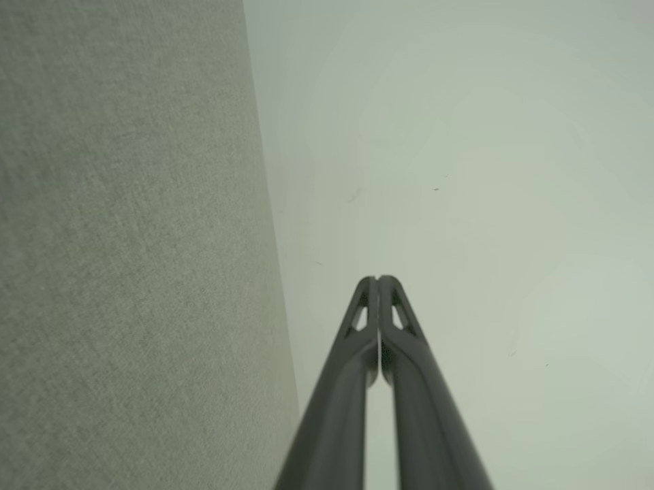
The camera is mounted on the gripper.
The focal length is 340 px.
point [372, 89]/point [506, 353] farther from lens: Point [506, 353].
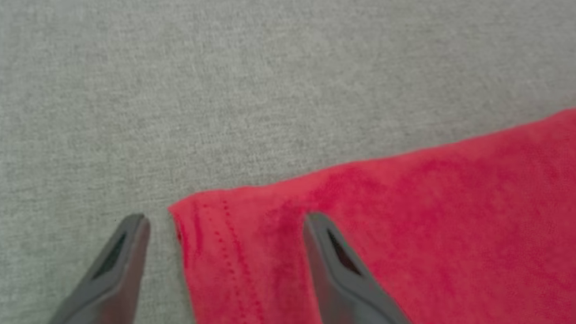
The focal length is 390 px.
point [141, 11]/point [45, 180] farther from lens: Point [141, 11].
